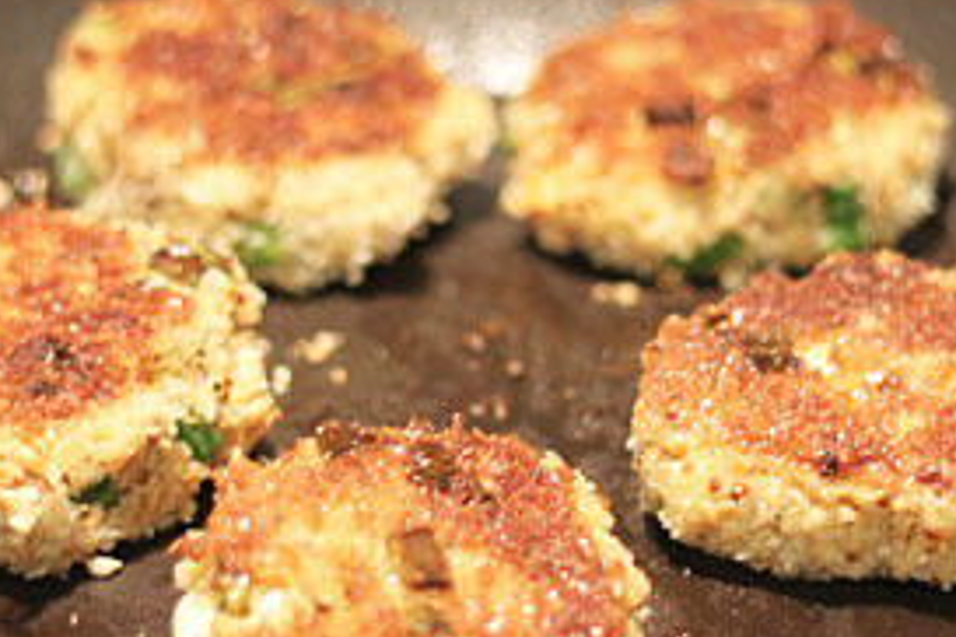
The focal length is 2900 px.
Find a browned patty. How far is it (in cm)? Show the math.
Pixel: (414, 579)
Opposite edges: (176, 554), (642, 600)
Apparent size = √((642 - 176)² + (600 - 554)²) = 468 px
Real size ≈ 6.8 cm
Depth = focal length · real size / apparent size = 2900 · 6.8 / 468 = 42.1 cm
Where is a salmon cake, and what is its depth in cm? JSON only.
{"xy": [36, 383], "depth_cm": 45.9}
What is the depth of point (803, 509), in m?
0.45
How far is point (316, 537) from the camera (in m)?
0.43
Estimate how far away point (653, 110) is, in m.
0.53
